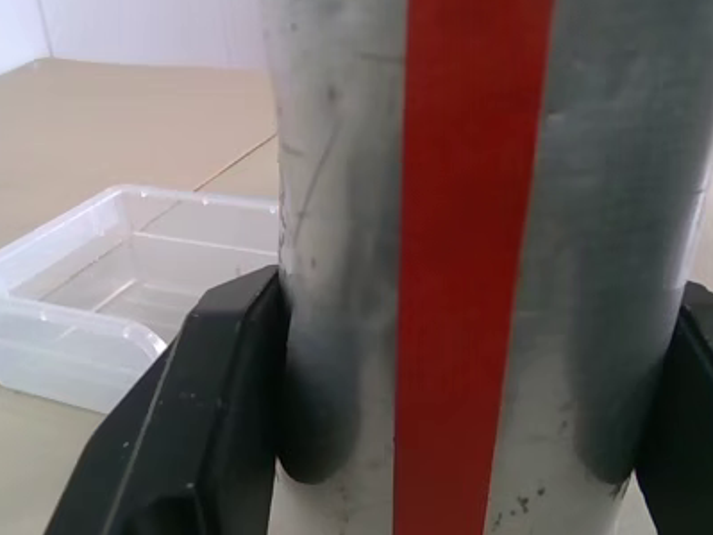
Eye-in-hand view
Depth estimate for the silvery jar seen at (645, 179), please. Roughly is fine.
60 millimetres.

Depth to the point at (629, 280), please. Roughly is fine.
65 millimetres.

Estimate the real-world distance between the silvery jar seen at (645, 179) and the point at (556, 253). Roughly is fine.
10 millimetres.

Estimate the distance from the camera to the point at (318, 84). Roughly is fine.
62 millimetres.

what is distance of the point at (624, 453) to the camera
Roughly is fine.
80 millimetres.

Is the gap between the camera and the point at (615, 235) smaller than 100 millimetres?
Yes.

